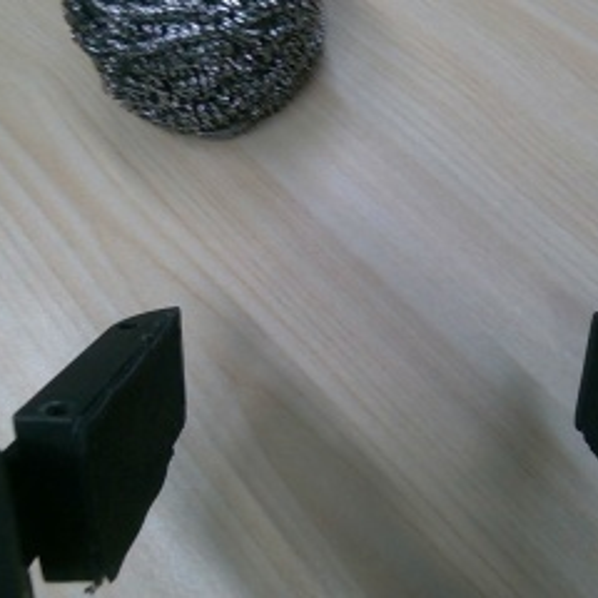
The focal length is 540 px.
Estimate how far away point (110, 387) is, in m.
0.07
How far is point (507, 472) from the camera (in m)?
0.11
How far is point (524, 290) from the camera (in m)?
0.12
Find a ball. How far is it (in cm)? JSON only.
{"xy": [193, 58], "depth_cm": 11.2}
